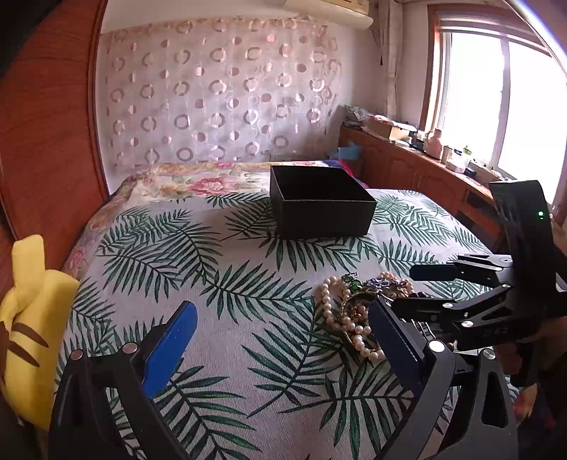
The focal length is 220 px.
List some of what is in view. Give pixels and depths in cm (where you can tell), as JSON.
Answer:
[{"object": "floral quilt", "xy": [198, 180], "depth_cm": 113.3}, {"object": "yellow plush toy", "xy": [28, 318]}]

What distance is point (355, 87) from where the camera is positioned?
1798 millimetres

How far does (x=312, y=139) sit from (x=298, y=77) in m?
0.672

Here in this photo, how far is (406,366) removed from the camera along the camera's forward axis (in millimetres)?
63

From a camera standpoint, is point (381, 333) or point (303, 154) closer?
point (381, 333)

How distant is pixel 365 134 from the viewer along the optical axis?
5.663 ft

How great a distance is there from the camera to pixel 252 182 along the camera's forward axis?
1142mm

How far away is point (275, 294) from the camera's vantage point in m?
0.208

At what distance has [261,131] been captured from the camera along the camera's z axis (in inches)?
74.31

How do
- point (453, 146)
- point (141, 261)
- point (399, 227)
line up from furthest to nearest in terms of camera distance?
point (453, 146)
point (399, 227)
point (141, 261)

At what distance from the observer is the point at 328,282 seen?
0.714 ft

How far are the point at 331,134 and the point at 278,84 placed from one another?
2.554ft

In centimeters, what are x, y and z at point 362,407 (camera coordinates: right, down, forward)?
(6.0, 12.6, 12.1)

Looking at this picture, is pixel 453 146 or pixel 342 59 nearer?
pixel 453 146

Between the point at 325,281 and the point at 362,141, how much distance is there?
1.979 meters

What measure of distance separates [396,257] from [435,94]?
2.094m

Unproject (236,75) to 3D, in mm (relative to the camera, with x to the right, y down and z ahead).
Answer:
(-414, -1462, 1484)

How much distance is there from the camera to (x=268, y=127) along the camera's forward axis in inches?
74.07
